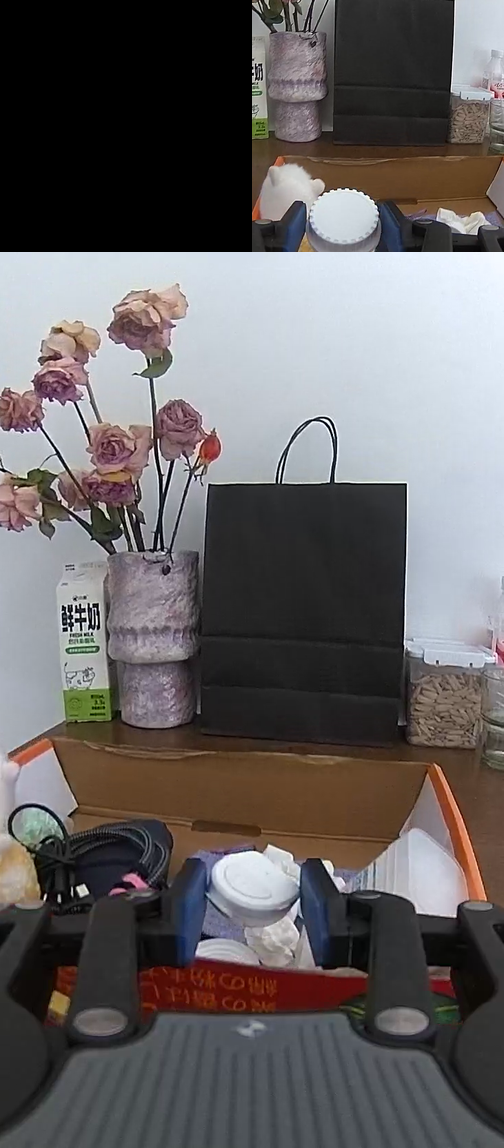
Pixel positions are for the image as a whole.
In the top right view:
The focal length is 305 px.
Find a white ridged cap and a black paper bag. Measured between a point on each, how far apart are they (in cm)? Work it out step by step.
White ridged cap: pixel (343, 215), depth ≈ 14.1 cm
Black paper bag: pixel (394, 73), depth ≈ 63.0 cm
Offset in the image plane ≈ 19.7 cm
Depth offset = 63.0 − 14.1 = 48.9 cm
Total distance = √(offset in the image plane² + depth offset²) = √(19.7² + 48.9²) = 52.7 cm
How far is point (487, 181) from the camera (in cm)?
42.4
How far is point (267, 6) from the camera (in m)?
0.58
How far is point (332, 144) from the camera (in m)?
0.67
